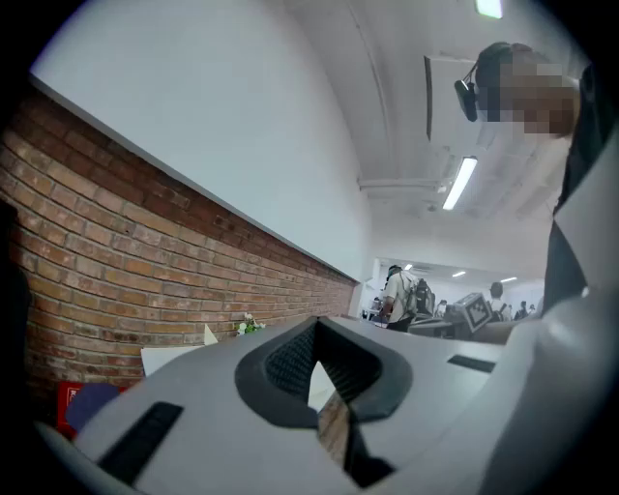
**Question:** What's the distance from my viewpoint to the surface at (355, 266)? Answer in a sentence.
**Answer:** The camera is separated from the surface at (355, 266) by 2.47 m.

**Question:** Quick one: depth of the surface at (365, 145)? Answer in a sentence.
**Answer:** The z-distance from the camera to the surface at (365, 145) is 1.81 m.

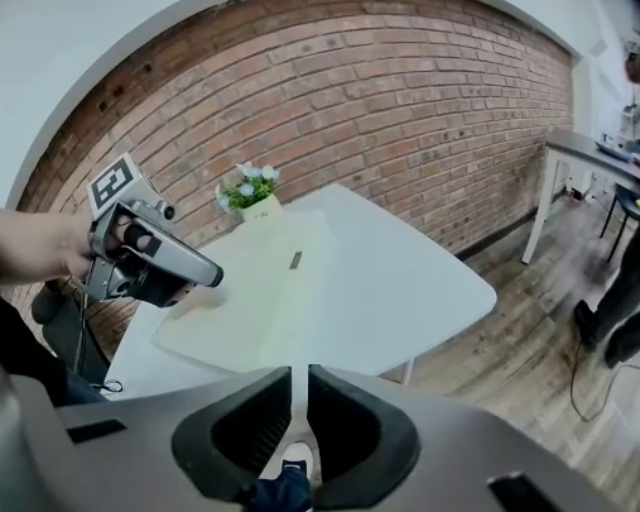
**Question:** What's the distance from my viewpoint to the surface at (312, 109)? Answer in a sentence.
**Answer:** The camera is separated from the surface at (312, 109) by 0.54 m.

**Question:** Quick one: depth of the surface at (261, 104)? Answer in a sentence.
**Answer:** The z-distance from the camera to the surface at (261, 104) is 0.49 m.

